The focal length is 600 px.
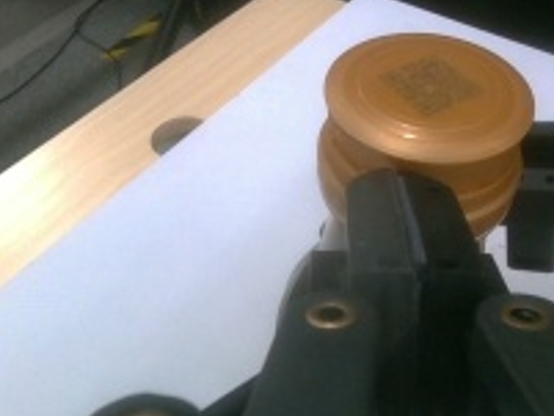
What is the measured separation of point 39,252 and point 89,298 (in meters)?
0.073

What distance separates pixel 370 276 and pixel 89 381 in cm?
29.3

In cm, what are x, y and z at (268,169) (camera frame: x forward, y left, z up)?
(43.5, 0.5, 2.8)

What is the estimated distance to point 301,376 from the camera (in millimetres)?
62

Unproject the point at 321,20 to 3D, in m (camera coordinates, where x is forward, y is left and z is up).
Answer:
(0.593, -0.045, 0.189)

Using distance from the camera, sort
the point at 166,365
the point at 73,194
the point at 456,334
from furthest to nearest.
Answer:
the point at 73,194 → the point at 166,365 → the point at 456,334

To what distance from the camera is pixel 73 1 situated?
186.1 centimetres

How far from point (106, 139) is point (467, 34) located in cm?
33.8

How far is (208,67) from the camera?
54.9 cm

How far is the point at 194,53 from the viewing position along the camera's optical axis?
565 millimetres

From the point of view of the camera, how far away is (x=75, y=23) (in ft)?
5.864

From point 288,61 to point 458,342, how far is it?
0.463m

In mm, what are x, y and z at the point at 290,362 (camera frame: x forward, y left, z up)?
(64, -2, -16)

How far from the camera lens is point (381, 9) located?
57.2 cm

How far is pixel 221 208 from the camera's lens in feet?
1.352

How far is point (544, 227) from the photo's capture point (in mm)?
194

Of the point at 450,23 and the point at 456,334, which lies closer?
the point at 456,334

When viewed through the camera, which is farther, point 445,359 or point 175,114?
point 175,114

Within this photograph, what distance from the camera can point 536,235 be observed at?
199mm

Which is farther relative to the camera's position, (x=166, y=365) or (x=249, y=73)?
(x=249, y=73)

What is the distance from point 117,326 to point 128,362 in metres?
0.025

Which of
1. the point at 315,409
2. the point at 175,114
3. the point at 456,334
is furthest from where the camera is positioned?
the point at 175,114
